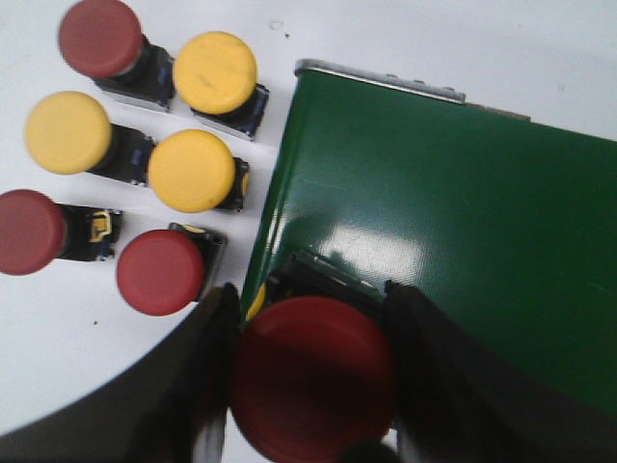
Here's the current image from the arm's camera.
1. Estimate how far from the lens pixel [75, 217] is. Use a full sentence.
Pixel [75, 217] appears at a camera distance of 23.9 cm.
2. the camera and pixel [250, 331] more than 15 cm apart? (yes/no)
No.
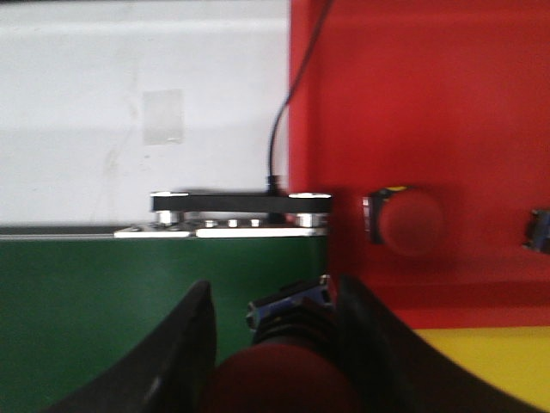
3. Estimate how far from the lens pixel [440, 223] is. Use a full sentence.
Pixel [440, 223] appears at a camera distance of 23.9 cm.
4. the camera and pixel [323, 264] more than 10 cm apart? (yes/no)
Yes.
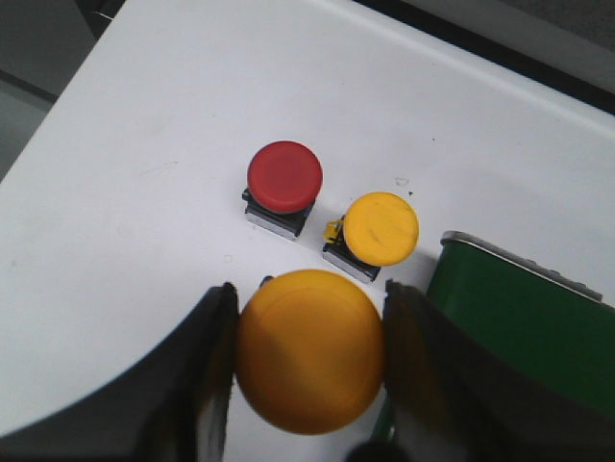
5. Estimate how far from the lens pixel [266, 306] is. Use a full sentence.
Pixel [266, 306] appears at a camera distance of 11.6 cm.
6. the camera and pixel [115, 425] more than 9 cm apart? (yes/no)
No.
